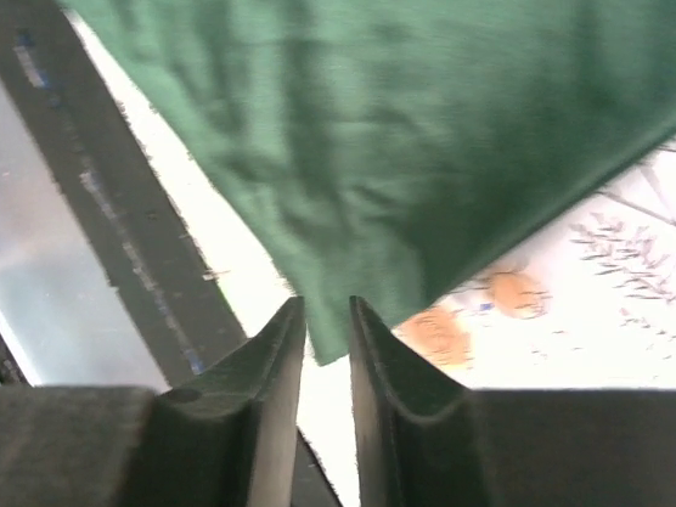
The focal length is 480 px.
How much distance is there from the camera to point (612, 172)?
0.121 metres

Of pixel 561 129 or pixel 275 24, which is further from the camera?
pixel 275 24

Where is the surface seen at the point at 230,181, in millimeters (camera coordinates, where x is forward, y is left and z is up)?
(213, 48, 32)

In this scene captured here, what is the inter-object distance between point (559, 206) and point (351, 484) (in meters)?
0.195

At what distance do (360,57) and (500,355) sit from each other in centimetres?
11.2

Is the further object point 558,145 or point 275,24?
point 275,24

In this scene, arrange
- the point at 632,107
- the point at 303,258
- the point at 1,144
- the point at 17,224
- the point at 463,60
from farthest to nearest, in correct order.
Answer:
1. the point at 17,224
2. the point at 1,144
3. the point at 303,258
4. the point at 463,60
5. the point at 632,107

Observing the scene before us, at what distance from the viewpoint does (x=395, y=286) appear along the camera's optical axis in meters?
0.179

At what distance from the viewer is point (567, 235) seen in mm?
138

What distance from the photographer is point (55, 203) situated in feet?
1.173

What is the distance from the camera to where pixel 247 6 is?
172mm

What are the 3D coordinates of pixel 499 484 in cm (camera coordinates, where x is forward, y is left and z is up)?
(3.1, -1.1, -1.5)

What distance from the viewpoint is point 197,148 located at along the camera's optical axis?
0.219m

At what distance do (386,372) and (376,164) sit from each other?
0.093 metres

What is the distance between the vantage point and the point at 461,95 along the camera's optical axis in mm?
138

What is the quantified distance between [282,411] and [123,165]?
230 millimetres

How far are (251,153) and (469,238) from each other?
99 millimetres

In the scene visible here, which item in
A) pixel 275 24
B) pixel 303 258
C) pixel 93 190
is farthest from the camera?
pixel 93 190

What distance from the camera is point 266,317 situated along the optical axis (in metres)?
0.245

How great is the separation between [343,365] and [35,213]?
0.320m

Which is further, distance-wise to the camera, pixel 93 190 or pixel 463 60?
pixel 93 190

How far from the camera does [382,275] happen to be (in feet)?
0.592

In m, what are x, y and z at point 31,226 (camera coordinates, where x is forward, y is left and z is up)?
(0.413, 0.271, 0.024)
